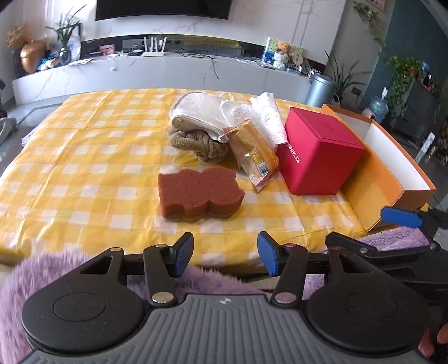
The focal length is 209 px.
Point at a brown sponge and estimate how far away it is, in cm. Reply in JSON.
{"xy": [197, 191], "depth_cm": 28.5}
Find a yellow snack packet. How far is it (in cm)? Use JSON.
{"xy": [254, 150], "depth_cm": 34.0}
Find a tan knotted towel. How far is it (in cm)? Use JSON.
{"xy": [196, 143], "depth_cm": 33.0}
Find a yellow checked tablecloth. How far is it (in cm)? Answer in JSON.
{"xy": [84, 156], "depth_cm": 33.8}
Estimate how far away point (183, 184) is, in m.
0.290
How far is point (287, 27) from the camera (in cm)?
153.5
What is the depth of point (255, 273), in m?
0.279
